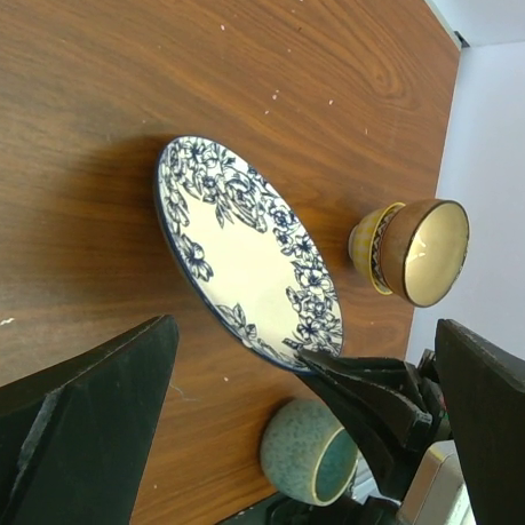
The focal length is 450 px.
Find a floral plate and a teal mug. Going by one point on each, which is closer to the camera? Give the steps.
Floral plate: pixel (241, 245), depth: about 37.6 cm
Teal mug: pixel (310, 453), depth: about 46.2 cm
Comparison: 37.6 < 46.2
Answer: floral plate
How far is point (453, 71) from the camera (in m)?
0.79
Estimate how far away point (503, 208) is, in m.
0.80
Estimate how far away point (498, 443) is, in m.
0.10
